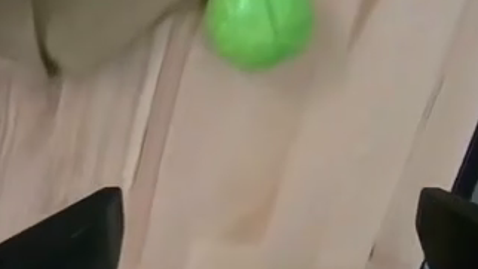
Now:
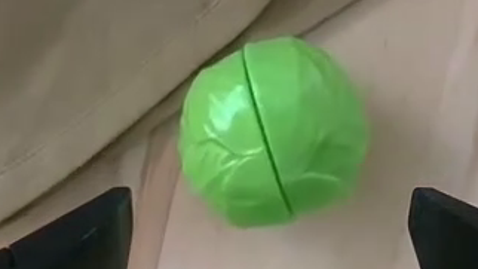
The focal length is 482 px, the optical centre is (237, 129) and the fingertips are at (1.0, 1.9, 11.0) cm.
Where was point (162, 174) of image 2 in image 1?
[180, 42]
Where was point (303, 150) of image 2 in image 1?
[288, 28]
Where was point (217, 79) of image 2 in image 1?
out of view
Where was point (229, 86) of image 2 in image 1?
out of view
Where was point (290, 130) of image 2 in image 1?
[283, 17]
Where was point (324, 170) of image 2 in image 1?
[294, 40]
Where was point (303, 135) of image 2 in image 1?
[289, 20]
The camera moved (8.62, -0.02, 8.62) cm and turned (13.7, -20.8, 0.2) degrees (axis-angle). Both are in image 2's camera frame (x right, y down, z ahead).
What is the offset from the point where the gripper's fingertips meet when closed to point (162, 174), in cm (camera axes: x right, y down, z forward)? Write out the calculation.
Same point in image 1: (180, 42)
Lens distortion: small
Without the rotation = (180, 42) rotated by (-13.7, 20.8, -0.2) degrees = (358, 159)
Disparity in x = 358 - 162 = 196 px
Pixels from centre = 358 - 237 = 121 px
Depth = (focal length * move right - pixels from centre * move ahead) / disparity = (482 * 8.62 - 121 * 8.62) / 196 = (4154.84 - 1043.02) / 196 = 3111.82 / 196 = 15.9 cm
Right of the camera = (x - centre x) * depth / focal length = (162 - 237) * 15.9 / 482 = -2.5 cm
Down from the camera = (y - centre y) * depth / focal length = (174 - 129) * 15.9 / 482 = 1.5 cm
Offset = (right, down, depth) - fingertips = (-2.5, 1.5, 15.9) - (1.0, 1.9, 11.0) = (-3.5, -0.4, 4.9) cm
Would closing now pinch that exact spot? no
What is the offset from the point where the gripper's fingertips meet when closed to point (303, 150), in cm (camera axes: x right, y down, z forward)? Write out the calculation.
Same point in image 1: (288, 28)
Lens distortion: small
Without the rotation = (288, 28) rotated by (-13.7, 20.8, -0.2) degrees = (478, 141)
Disparity in x = 478 - 303 = 175 px
Pixels from centre = 478 - 237 = 241 px
Depth = (focal length * move right - pixels from centre * move ahead) / disparity = (482 * 8.62 - 241 * 8.62) / 175 = (4154.84 - 2077.42) / 175 = 2077.42 / 175 = 11.9 cm
Right of the camera = (x - centre x) * depth / focal length = (303 - 237) * 11.9 / 482 = 1.6 cm
Down from the camera = (y - centre y) * depth / focal length = (150 - 129) * 11.9 / 482 = 0.5 cm
Offset = (right, down, depth) - fingertips = (1.6, 0.5, 11.9) - (1.0, 1.9, 11.0) = (0.6, -1.4, 0.9) cm
Would closing now pinch that exact spot? maybe
